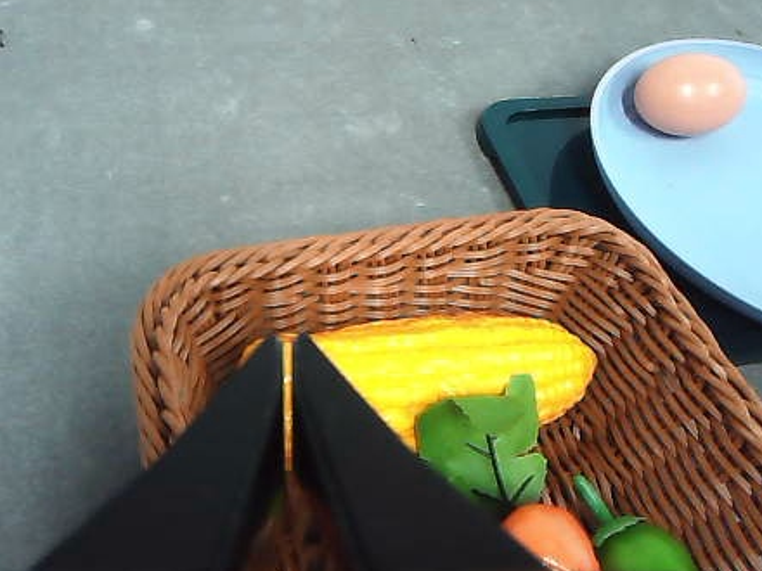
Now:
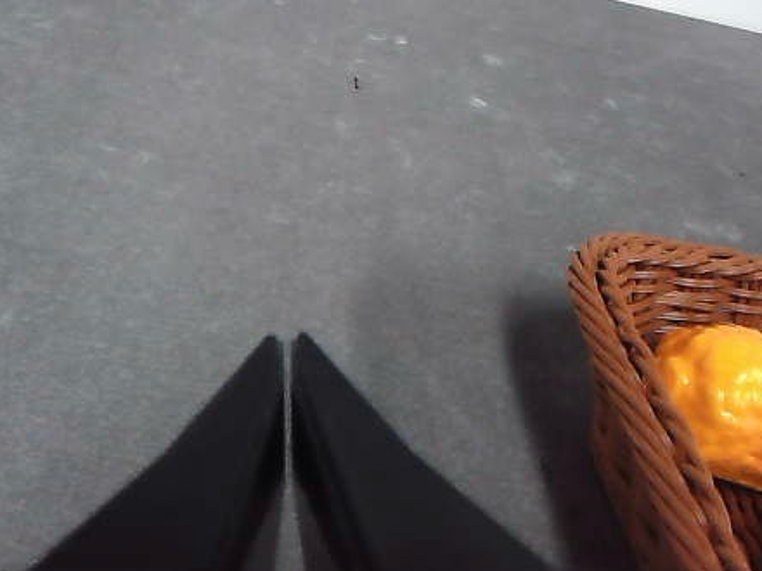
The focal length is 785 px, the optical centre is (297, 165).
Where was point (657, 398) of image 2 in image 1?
hidden
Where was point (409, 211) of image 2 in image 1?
[53, 208]
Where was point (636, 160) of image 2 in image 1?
[307, 55]
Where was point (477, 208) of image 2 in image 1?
[129, 179]
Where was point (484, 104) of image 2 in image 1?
[149, 26]
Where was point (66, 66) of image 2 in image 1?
out of view
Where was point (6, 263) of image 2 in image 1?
out of view
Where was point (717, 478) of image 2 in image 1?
hidden
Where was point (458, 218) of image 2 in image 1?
[107, 200]
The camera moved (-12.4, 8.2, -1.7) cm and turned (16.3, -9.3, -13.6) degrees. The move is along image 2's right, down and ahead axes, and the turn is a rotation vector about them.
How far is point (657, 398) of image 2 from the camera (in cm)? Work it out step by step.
Same point in image 1: hidden, so can't triangulate
Depth ≈ 21.1 cm
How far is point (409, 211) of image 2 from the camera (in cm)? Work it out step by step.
Same point in image 1: (53, 208)
Lens distortion: small
Without the rotation = (53, 208) rotated by (-16.3, 9.3, 13.6) degrees = (149, 388)
Shift in x = 149 - 409 = -260 px
Pixels from centre = 149 - 297 = -148 px
Depth = (focal length · move right - pixels from centre · move ahead) / shift = (785 · (-12.4) - (-148) · (-1.7)) / (-260) = (-9734 - 251.6) / (-260) = -9985.6 / (-260) = 38.4 cm
